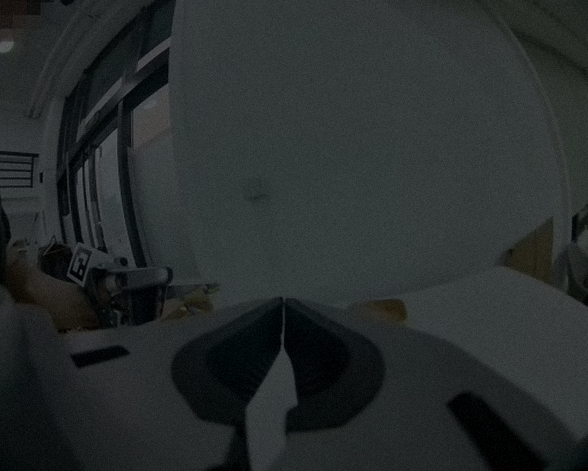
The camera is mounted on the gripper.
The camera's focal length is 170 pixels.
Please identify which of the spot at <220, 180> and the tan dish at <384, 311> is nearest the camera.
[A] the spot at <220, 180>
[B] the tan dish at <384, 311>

B

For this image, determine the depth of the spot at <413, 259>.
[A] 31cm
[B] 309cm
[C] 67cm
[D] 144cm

C

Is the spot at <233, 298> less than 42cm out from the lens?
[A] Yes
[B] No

B

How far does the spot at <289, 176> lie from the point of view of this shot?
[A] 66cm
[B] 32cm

A

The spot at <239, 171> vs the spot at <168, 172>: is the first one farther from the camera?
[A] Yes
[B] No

B

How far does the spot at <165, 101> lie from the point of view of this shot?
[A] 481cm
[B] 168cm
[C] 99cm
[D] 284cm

C

